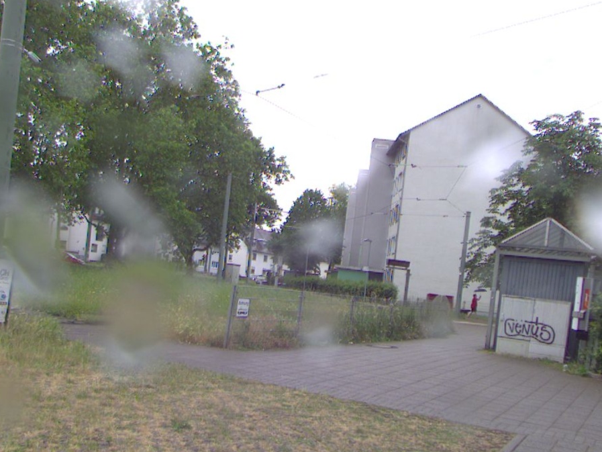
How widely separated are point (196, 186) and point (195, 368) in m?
38.7

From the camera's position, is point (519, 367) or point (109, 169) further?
point (109, 169)

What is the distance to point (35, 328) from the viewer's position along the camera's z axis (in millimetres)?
9363

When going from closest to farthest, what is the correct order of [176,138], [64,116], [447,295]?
1. [64,116]
2. [176,138]
3. [447,295]

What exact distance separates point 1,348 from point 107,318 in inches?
256

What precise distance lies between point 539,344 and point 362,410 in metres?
9.46

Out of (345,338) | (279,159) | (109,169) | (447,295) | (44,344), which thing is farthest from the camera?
(447,295)

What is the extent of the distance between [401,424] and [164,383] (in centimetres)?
277

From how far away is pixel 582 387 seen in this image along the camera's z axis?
1115cm

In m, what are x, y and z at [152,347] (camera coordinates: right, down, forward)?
(-2.48, 1.95, 10.83)

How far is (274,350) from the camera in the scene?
12393 millimetres

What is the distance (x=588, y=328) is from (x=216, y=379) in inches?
330

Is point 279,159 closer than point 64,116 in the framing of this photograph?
No

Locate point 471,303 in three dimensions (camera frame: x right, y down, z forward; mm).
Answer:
(11224, 4988, 43905)

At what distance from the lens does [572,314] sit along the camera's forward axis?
15.6 m

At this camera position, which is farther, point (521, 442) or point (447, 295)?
point (447, 295)

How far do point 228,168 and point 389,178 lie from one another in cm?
2543

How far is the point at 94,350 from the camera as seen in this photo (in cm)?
973

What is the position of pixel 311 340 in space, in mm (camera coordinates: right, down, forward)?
(204, 2379, 14214)

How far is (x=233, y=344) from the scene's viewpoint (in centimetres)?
1182

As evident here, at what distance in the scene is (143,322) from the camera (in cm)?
1355

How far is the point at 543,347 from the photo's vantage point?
15517mm

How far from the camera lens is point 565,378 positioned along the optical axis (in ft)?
39.8
